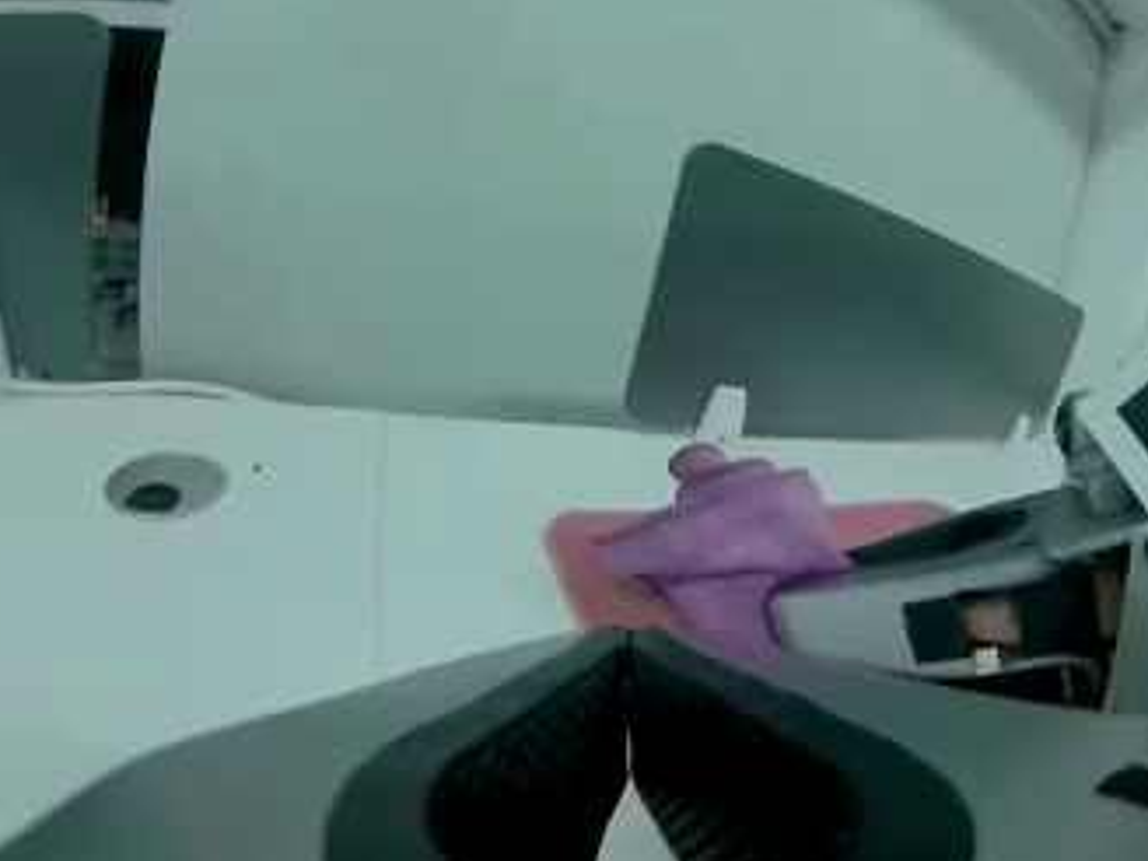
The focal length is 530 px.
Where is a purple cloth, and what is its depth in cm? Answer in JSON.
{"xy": [740, 530], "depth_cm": 19.2}
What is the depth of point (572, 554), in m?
0.274
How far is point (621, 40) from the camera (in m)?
0.582
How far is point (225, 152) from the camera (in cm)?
47.2
